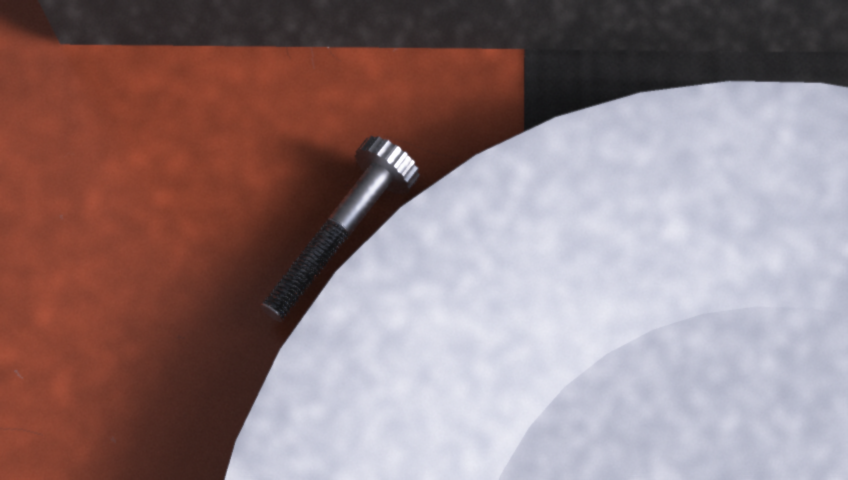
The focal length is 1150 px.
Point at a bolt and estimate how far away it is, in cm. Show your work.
Pixel: (344, 219)
Opposite edges: (267, 314), (400, 149)
Apparent size = sqrt((400 - 267)^2 + (314 - 149)^2) = 212 px
True size ≈ 4.5 cm
Depth = focal length * true size / apparent size = 1150 * 4.5 / 212 = 24.4 cm
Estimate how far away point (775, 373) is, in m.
0.231
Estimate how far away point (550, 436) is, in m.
0.226
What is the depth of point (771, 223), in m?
0.239
